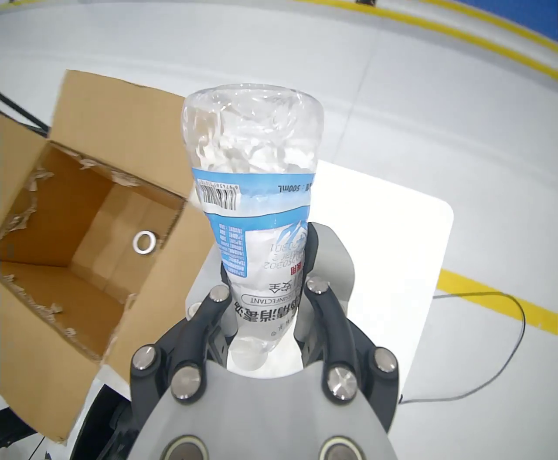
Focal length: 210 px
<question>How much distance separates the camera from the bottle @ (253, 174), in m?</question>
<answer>0.075</answer>
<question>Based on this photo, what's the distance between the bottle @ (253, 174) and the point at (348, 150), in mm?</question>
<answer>1197</answer>
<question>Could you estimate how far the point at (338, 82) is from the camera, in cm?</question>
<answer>125.2</answer>
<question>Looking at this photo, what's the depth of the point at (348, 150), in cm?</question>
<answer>112.9</answer>
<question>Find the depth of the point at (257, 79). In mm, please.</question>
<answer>1284</answer>
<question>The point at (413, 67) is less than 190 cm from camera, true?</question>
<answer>yes</answer>
